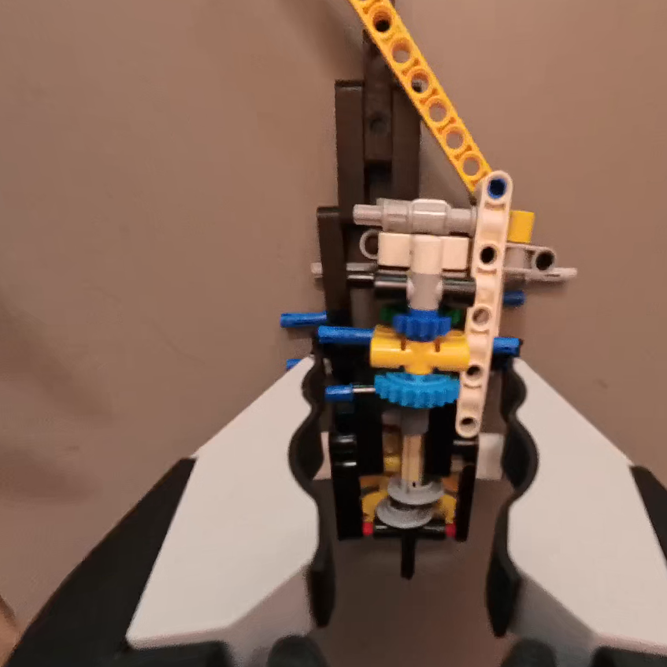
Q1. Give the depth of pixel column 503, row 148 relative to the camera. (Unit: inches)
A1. 6.0 inches

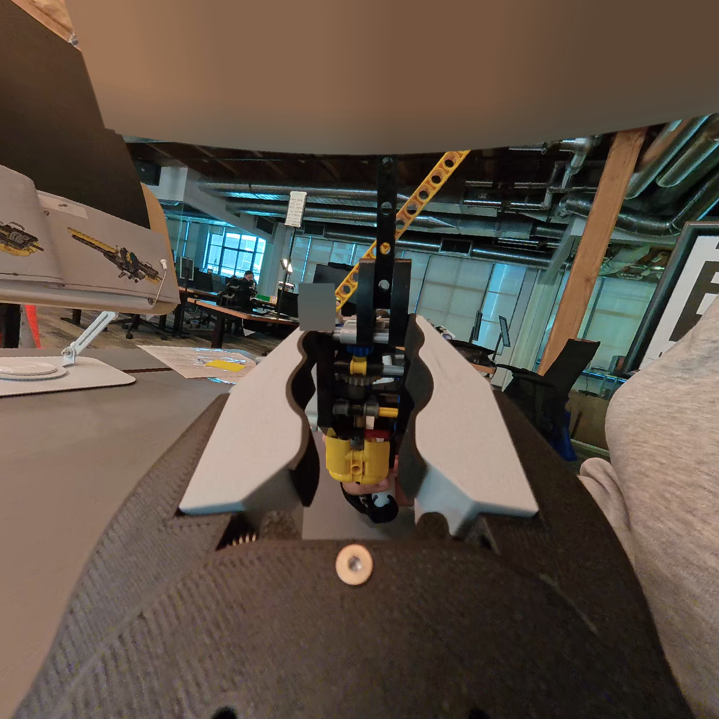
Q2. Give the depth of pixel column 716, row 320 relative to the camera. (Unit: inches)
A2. 7.7 inches

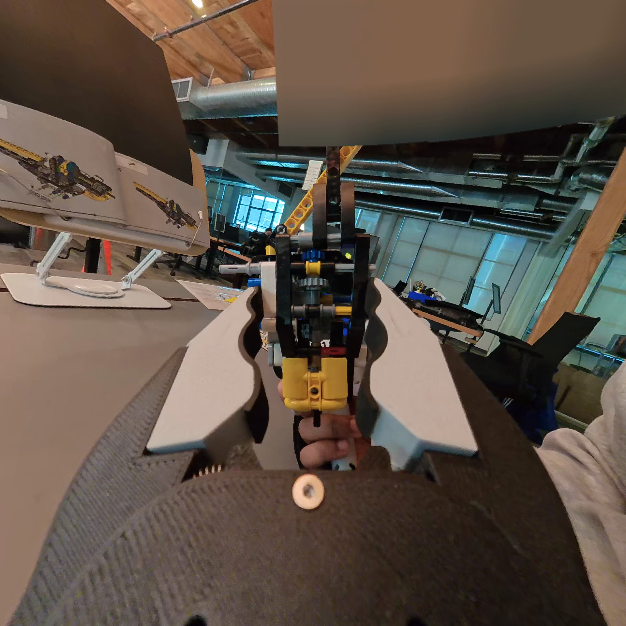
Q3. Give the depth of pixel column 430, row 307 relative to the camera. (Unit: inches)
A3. 66.9 inches

